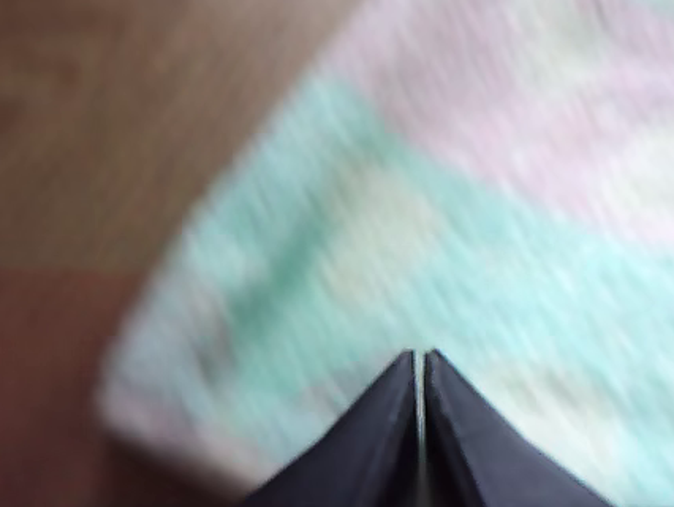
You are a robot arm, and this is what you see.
**Question:** From this vantage point, how far off is the towel at [543, 194]?
A. 3.9 inches
B. 6.6 inches
C. 2.4 inches
**Answer:** B

**Question:** camera-to-point [598, 135] minus camera-to-point [533, 490]?
A. 7.0 inches
B. 4.0 inches
**Answer:** B

**Question:** How far from the camera would you say point [448, 461] is?
A. 3.9 inches
B. 14.7 inches
C. 6.0 inches
D. 9.4 inches
**Answer:** A

**Question:** Compute the norm of the vector from point [250, 37] to the towel at [543, 194].
A. 7.1 inches
B. 3.4 inches
**Answer:** B

**Question:** Find the distance between point [212, 338] and the camera.
A. 5.5 inches
B. 13.0 inches
C. 8.4 inches
**Answer:** A

**Question:** What depth would a depth sensor at the camera report for point [171, 338]?
A. 5.6 inches
B. 3.4 inches
**Answer:** A

**Question:** What distance separates point [250, 37] from the camera?
A. 7.4 inches
B. 2.5 inches
C. 1.4 inches
D. 4.3 inches
**Answer:** A

